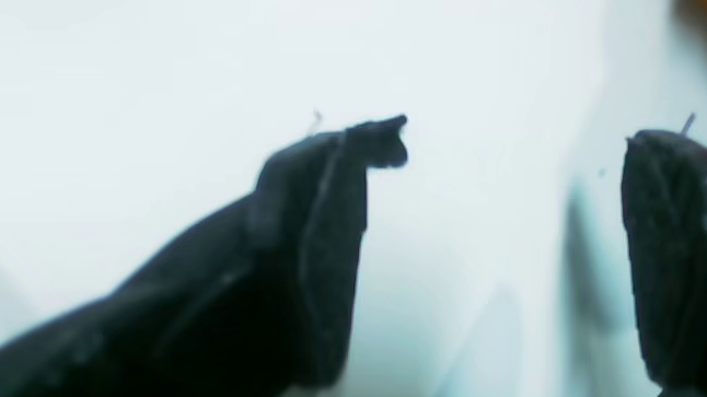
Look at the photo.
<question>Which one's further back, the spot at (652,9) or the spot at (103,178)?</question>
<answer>The spot at (652,9)</answer>
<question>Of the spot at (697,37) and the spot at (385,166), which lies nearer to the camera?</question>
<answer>The spot at (385,166)</answer>
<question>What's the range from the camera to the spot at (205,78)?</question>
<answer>11.5 cm</answer>
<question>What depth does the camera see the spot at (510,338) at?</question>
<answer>13.2 cm</answer>
